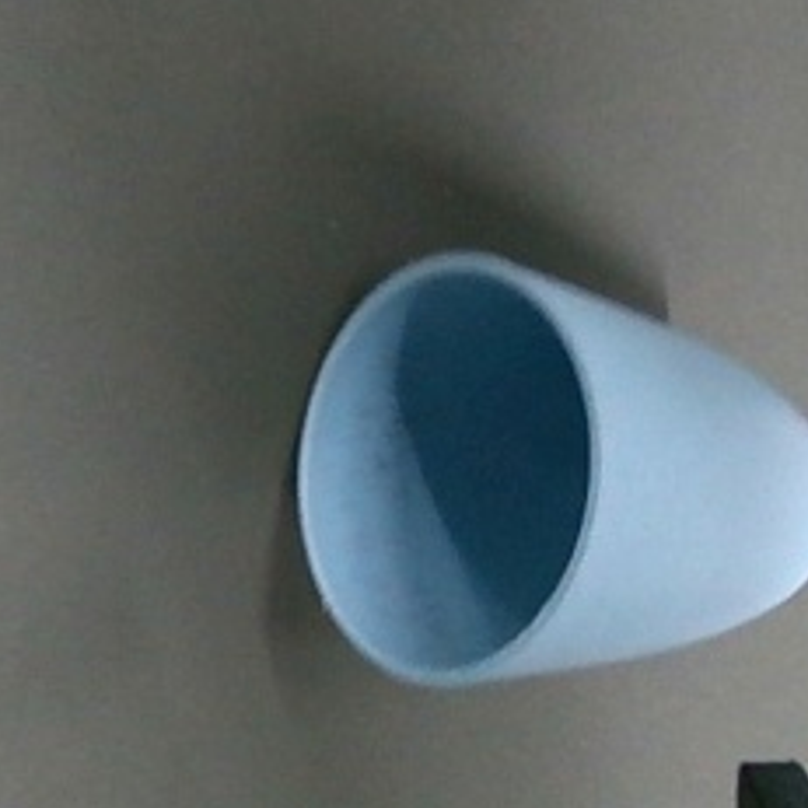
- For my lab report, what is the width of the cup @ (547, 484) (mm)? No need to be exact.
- It's about 79 mm across.
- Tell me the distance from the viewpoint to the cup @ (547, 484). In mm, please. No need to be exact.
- The cup @ (547, 484) sits about 318 mm away.
